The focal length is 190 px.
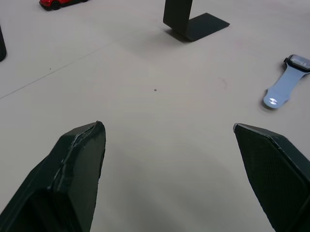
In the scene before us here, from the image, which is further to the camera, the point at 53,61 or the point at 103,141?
the point at 53,61

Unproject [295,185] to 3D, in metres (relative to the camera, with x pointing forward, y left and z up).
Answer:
(0.059, -0.046, -0.022)

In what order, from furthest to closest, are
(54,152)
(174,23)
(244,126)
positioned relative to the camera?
(174,23) > (244,126) > (54,152)

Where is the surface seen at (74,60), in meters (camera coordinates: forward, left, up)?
(0.263, 0.108, 0.079)

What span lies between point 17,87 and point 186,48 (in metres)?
0.232

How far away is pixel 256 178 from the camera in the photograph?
0.080m

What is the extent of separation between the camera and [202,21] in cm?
33.4

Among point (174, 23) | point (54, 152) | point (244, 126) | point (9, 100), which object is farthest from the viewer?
point (174, 23)

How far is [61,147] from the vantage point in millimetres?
65

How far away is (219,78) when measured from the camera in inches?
9.55

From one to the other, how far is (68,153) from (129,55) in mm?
234

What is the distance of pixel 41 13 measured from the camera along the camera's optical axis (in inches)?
13.72

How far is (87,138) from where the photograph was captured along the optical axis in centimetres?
7.2

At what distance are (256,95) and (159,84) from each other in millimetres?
118

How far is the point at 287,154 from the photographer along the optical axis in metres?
0.064

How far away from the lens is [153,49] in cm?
28.2

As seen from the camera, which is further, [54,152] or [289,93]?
[289,93]

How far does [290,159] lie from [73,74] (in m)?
0.246

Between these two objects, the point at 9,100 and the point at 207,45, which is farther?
the point at 207,45

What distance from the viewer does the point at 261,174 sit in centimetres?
7.6

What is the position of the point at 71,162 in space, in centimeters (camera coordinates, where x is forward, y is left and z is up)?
(6.0, 2.5, -1.4)

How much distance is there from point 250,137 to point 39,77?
25.0 centimetres
